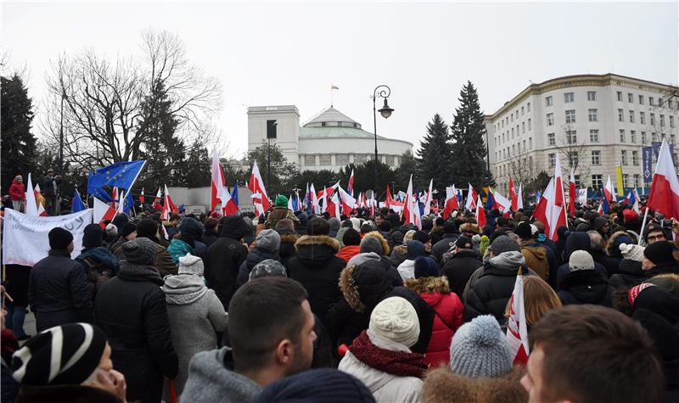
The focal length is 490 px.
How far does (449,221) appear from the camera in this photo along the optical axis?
788 centimetres

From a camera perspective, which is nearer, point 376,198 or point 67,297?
point 67,297

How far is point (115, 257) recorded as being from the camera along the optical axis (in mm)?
5430

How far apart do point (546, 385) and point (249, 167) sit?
61.8 meters

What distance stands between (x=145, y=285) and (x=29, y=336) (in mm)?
4880

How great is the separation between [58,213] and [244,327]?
59.7ft

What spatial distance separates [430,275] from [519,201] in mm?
10577

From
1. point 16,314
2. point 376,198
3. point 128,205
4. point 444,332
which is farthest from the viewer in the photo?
point 376,198

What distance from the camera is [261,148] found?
60312 mm

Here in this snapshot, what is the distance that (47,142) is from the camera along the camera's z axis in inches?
1075

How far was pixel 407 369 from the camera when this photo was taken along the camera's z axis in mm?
2660

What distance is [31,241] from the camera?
20.1 ft

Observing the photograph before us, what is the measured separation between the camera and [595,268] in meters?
4.32

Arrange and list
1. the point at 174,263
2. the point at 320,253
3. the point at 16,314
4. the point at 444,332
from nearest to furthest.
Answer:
the point at 444,332 < the point at 320,253 < the point at 174,263 < the point at 16,314

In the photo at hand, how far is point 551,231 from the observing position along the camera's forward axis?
327 inches

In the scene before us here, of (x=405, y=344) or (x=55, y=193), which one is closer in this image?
(x=405, y=344)

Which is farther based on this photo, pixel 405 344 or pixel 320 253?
pixel 320 253

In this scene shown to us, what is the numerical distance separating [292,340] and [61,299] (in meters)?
3.91

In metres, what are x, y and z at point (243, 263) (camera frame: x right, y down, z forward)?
(-1.07, 0.69, 5.38)

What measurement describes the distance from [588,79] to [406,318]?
7645 centimetres

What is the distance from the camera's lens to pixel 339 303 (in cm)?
404

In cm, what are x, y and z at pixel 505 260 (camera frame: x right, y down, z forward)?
(144, 52, 421)

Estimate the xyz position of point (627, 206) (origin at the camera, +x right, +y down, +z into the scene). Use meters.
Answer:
(9.00, 0.16, 15.16)
